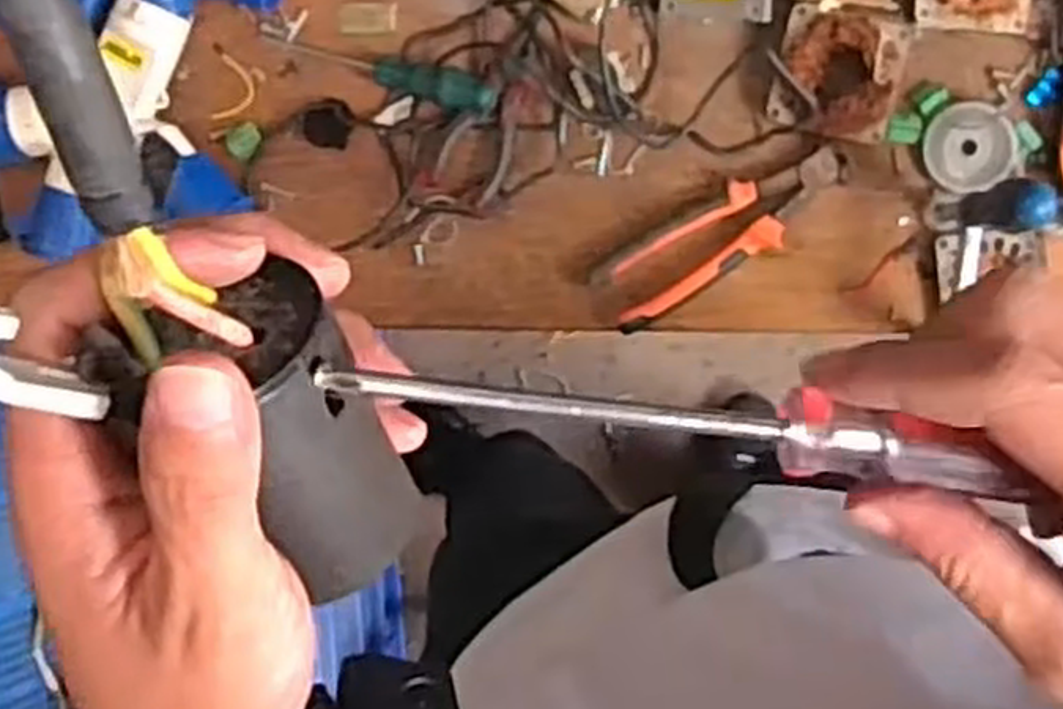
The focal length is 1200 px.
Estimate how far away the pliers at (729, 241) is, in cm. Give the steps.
Edges: (606, 296), (837, 160)
True size across the view ≈ 18.6 cm
Size in pixels = √((837 − 606)² + (296 − 160)²) = 268 px
Distance = focal length × true size ÷ size in pixels = 1200 × 18.6 ÷ 268 = 83.3 cm
